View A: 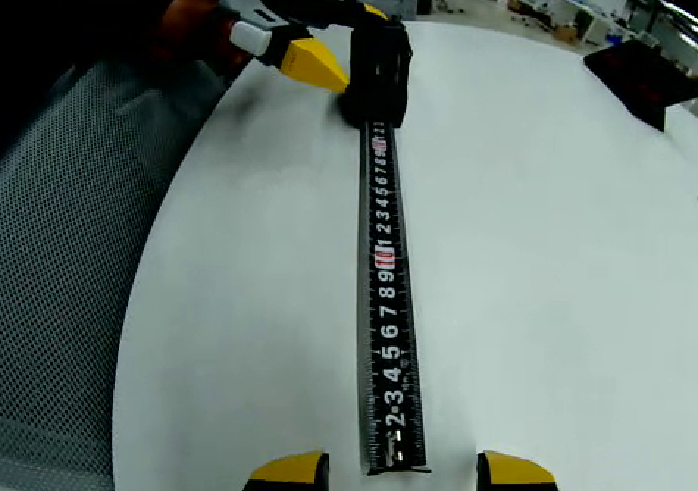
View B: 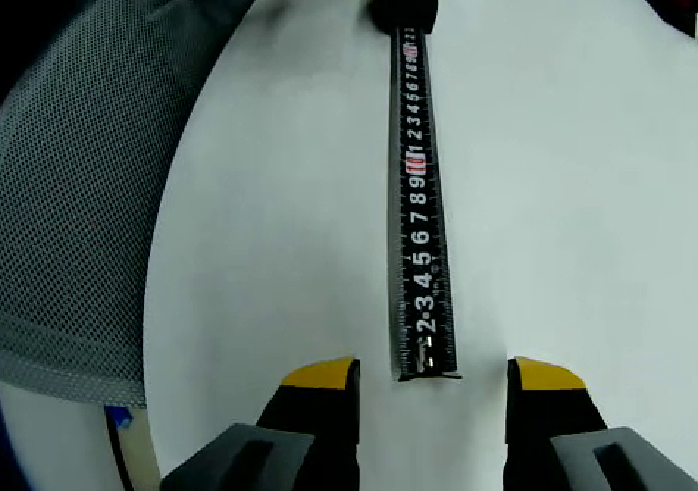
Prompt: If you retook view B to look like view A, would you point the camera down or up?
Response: up

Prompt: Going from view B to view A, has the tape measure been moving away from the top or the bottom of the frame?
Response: the top

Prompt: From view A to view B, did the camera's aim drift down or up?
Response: down

